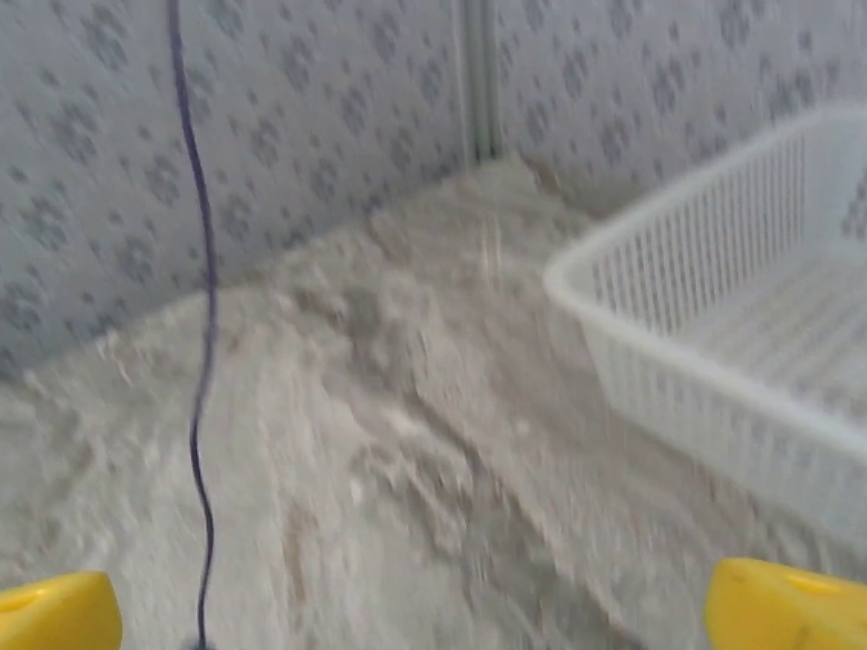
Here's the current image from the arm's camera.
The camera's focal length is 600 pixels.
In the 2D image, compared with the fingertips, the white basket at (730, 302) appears higher.
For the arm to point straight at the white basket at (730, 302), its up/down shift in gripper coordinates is 2.8 inches down.
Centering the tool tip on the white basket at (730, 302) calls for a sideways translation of 9.6 inches right.
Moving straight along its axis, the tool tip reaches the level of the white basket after 13.8 inches.
